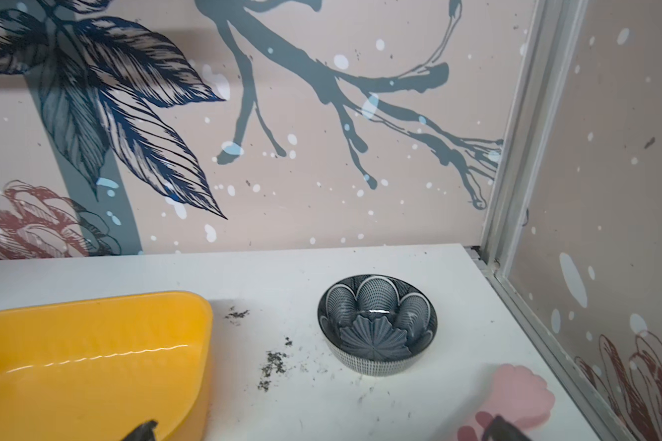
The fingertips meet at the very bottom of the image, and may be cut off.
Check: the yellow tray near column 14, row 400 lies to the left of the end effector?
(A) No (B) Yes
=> (B)
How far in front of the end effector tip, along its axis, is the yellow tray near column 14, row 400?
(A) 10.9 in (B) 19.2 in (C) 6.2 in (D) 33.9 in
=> (C)
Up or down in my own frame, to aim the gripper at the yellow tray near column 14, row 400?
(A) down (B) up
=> (A)
